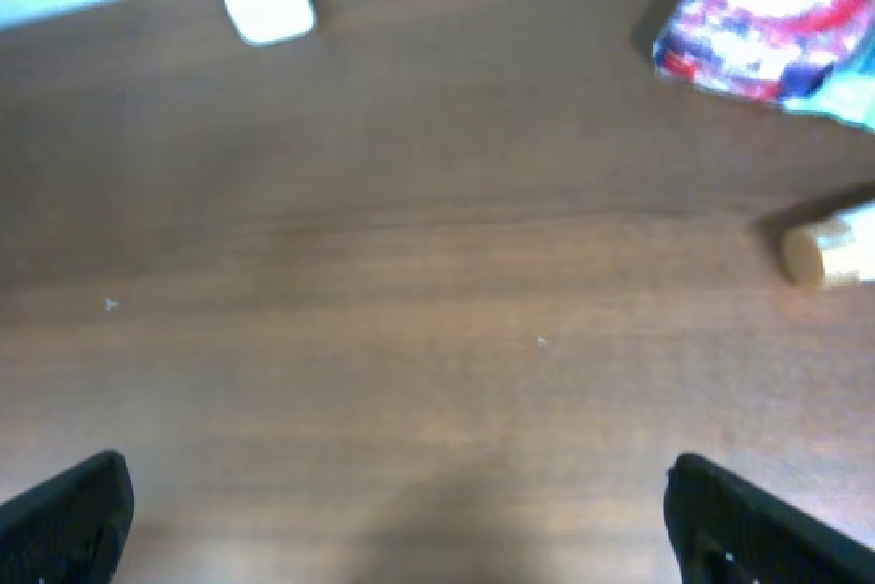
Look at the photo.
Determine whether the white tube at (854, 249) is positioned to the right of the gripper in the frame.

yes

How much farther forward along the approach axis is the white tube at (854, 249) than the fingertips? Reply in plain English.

Along the tool axis, the white tube at (854, 249) sits beyond the tool tip by 27 cm.

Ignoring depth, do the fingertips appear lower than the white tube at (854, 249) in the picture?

Yes.

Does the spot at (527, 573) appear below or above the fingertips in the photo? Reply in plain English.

The spot at (527, 573) appears below the fingertips in the photo.

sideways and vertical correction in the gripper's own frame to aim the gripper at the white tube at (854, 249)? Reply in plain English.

To center the white tube at (854, 249) on the tool axis, the gripper moves 32 cm right and 5 cm down.

